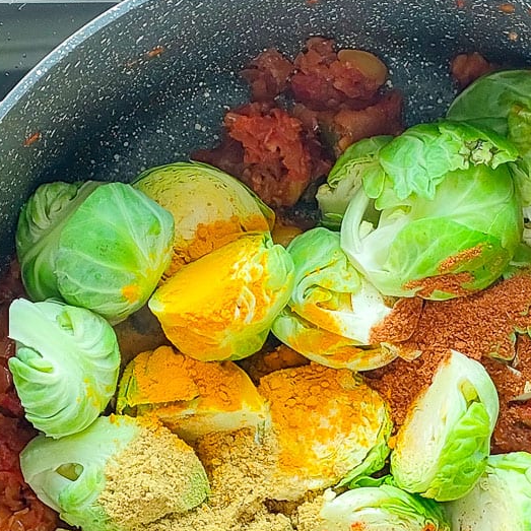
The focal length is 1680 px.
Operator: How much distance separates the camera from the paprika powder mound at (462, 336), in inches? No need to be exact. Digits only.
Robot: 16
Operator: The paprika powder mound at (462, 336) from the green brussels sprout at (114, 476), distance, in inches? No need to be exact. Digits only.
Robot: 3
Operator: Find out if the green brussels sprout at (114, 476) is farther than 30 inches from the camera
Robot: No.
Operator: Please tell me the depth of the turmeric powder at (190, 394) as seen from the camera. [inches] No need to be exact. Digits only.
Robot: 15
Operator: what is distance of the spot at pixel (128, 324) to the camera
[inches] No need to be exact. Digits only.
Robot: 16
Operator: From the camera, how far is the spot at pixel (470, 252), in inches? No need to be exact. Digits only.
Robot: 15
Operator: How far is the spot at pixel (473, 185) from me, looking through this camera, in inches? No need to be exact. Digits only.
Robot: 15
